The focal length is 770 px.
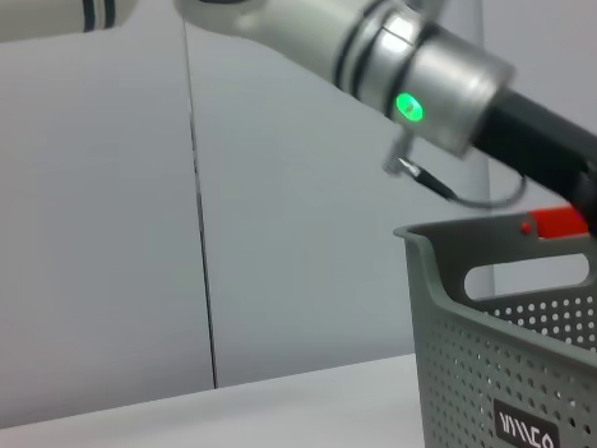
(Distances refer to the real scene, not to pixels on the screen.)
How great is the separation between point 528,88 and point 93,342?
1.828ft

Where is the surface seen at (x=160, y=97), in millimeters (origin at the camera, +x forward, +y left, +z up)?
(850, 153, 140)

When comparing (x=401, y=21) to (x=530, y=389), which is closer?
(x=530, y=389)

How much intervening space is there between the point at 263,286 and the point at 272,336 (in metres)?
0.063

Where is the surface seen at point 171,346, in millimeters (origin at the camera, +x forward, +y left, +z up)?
(898, 147, -142)

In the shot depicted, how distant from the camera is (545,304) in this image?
2.031 ft

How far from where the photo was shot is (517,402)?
1.368 ft

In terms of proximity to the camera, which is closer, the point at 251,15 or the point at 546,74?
the point at 251,15

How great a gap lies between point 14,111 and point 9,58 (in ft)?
0.182

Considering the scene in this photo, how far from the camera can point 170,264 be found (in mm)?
883

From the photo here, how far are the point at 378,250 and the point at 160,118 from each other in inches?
12.06

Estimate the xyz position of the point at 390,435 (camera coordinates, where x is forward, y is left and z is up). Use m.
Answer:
(0.692, -0.082, -0.187)

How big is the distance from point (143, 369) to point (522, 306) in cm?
46.1

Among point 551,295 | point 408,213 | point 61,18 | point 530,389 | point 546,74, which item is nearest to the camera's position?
point 530,389

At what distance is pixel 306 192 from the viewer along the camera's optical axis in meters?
0.910

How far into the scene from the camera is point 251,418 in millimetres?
755

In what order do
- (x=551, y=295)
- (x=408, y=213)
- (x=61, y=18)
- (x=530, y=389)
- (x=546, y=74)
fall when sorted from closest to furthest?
(x=530, y=389) → (x=61, y=18) → (x=551, y=295) → (x=546, y=74) → (x=408, y=213)

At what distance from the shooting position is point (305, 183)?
0.909 metres

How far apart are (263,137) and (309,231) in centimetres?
12.6

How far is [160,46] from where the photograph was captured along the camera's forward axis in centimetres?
84.1

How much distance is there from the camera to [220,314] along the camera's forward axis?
0.908m

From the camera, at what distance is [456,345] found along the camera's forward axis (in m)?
0.476

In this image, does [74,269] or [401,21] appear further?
[74,269]
